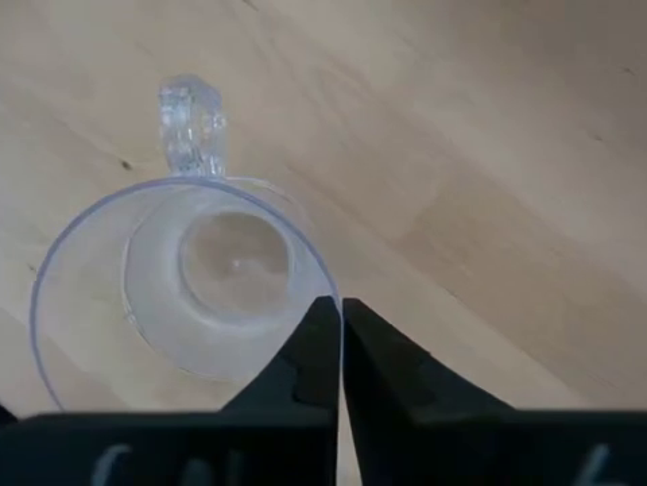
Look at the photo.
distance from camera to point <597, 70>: 7 inches.
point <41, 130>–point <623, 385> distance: 11 inches.
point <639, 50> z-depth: 6 inches.
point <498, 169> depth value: 7 inches.
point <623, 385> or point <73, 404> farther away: Point <73, 404>.
